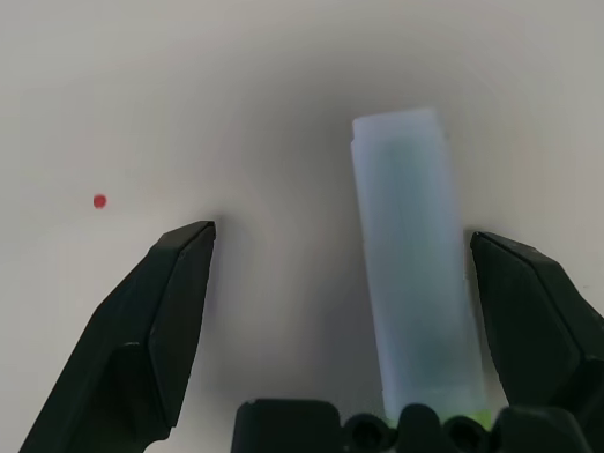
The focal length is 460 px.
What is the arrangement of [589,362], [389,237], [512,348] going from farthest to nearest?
[389,237] → [512,348] → [589,362]

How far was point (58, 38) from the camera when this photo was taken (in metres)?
0.141

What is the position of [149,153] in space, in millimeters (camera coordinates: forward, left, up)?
(134, 45, 21)

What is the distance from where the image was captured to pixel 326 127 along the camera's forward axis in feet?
0.418

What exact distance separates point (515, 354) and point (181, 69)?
4.57 inches

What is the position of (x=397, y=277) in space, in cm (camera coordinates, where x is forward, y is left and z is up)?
(11.5, -2.4, -1.3)

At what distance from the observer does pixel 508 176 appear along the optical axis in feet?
0.392

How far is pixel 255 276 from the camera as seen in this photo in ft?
0.415

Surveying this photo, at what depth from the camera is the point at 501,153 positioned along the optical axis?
12.0 cm

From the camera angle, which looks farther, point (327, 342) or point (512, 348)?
point (327, 342)

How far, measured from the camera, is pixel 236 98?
0.132m

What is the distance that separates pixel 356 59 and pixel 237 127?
0.039 metres

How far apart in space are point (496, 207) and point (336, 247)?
0.044 m

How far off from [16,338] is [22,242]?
0.028m

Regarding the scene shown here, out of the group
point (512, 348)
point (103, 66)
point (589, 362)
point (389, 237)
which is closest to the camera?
point (589, 362)

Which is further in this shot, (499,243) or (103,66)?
(103,66)

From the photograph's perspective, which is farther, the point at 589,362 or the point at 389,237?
the point at 389,237

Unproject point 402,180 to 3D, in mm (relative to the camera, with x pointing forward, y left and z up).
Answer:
(117, -26, 12)

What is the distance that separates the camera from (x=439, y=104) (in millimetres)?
124

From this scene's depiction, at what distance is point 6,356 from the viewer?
0.132 meters

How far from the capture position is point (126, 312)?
83 millimetres

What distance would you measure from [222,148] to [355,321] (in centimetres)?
6.1

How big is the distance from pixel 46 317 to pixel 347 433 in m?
0.108
